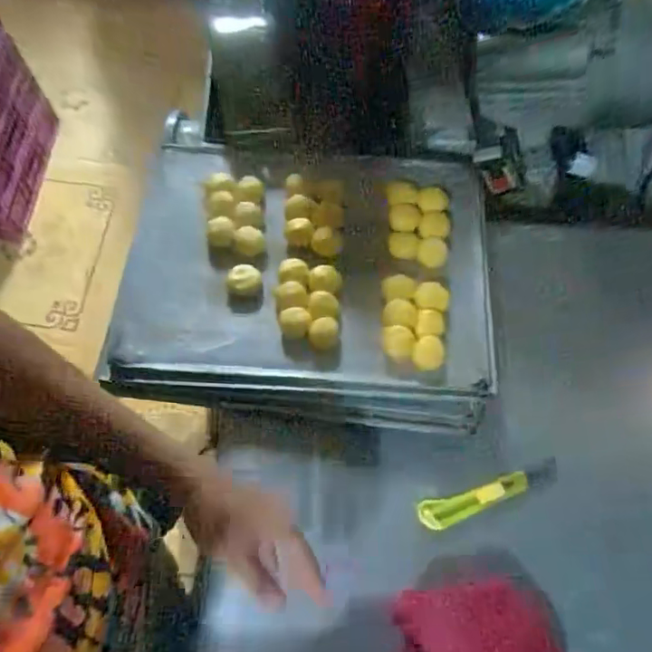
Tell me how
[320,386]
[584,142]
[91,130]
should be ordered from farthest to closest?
1. [91,130]
2. [584,142]
3. [320,386]

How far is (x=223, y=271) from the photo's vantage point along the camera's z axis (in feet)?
2.169

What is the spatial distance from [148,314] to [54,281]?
1160mm

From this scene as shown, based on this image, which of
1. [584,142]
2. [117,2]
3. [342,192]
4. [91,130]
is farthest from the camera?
[91,130]

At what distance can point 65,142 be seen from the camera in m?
1.866

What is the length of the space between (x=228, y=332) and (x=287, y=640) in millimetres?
340

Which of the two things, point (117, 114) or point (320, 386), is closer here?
point (320, 386)

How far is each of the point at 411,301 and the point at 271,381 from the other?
0.196 metres

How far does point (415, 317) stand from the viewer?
641mm

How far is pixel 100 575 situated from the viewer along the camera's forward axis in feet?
1.247

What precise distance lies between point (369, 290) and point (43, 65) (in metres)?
1.581

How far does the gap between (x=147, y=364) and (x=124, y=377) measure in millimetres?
29

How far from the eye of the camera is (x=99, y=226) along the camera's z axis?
1.615m

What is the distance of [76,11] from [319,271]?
1.298m

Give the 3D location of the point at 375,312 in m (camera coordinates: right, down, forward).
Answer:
(0.060, -0.016, 0.645)

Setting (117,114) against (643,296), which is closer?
(643,296)

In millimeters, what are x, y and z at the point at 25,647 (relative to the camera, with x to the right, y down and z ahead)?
(-171, 183, 301)

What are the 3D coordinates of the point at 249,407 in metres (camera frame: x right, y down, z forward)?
(-0.090, 0.096, 0.625)

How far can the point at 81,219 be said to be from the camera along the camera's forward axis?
1615 mm

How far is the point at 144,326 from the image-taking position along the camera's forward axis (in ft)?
2.097

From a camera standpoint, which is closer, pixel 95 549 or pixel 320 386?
pixel 95 549

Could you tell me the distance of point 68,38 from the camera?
1.527 meters

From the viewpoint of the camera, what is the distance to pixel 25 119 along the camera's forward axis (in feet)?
4.793
